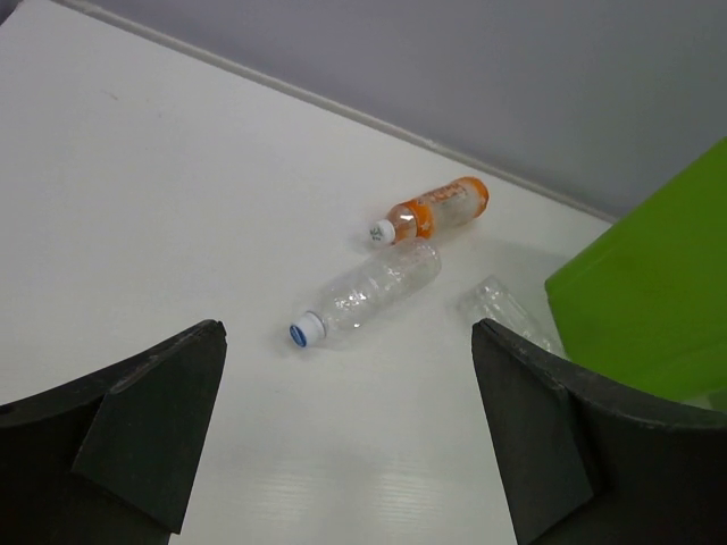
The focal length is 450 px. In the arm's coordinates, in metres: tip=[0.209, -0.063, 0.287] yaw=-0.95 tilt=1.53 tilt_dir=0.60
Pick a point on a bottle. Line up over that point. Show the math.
Bottle: pixel (398, 271)
Going straight down, the gripper lands at: (210, 488)
Gap right in the picture ~ 0.153 m
Gap up in the picture ~ 0.228 m
Picture right, in the arm's axes = (cos(yaw), sin(yaw)) = (cos(-0.95), sin(-0.95)) = (0.582, -0.813)
Picture up, in the arm's axes = (-sin(yaw), cos(yaw)) = (0.813, 0.582)
Move = gap right * picture right + gap up * picture up = 0.153 * (0.582, -0.813) + 0.228 * (0.813, 0.582) = (0.274, 0.008) m
Goal = tip + move = (0.209, -0.063) + (0.274, 0.008) = (0.483, -0.055) m
Distance to move = sqrt(0.274**2 + 0.008**2) = 0.274 m
Lined up before the move (within 0.02 m)? 0.274 >= 0.02, so no
